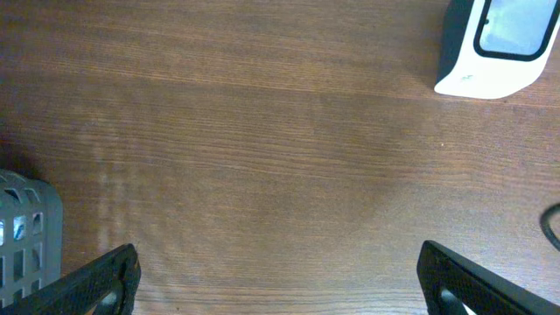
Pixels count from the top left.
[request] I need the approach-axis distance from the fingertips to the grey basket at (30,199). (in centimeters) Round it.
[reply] 17
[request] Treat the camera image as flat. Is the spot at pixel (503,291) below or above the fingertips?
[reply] below
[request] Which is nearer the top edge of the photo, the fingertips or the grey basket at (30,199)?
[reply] the grey basket at (30,199)
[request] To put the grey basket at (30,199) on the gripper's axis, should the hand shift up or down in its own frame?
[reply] down
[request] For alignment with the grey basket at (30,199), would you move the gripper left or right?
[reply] left
